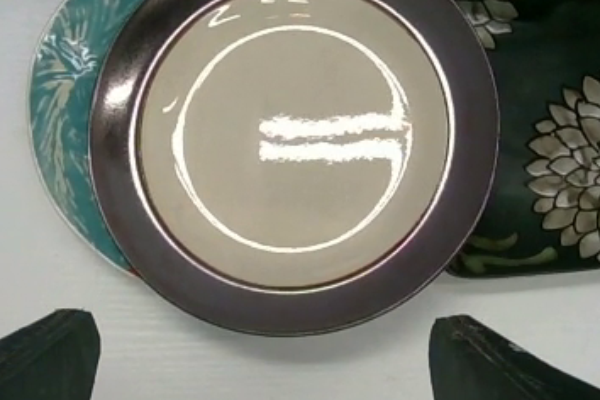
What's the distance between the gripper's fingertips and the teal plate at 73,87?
284mm
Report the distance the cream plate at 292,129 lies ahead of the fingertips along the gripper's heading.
209mm
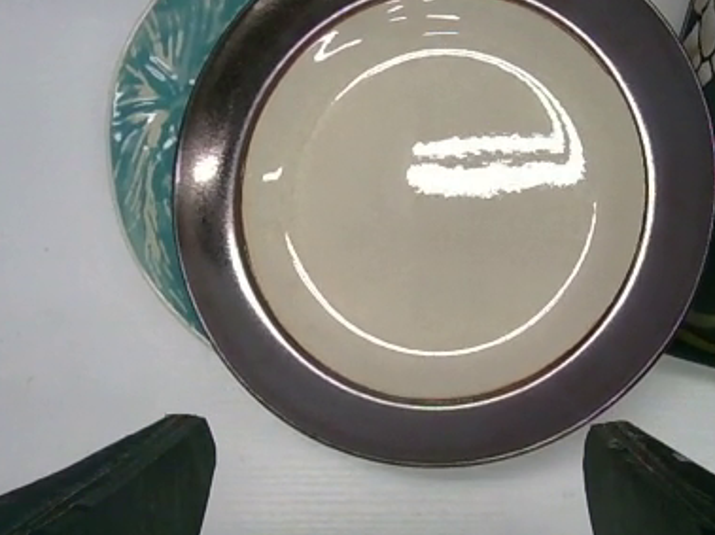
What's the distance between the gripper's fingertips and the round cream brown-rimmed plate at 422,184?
191mm
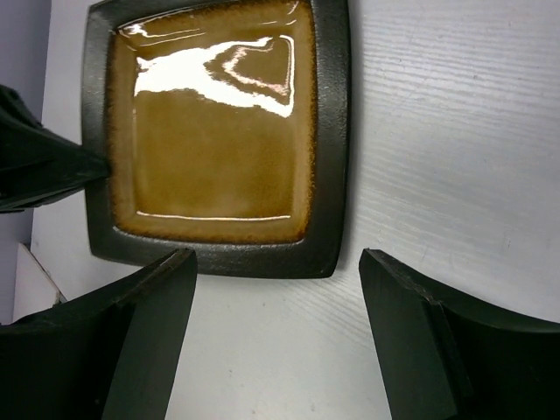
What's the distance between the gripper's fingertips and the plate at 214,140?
127mm
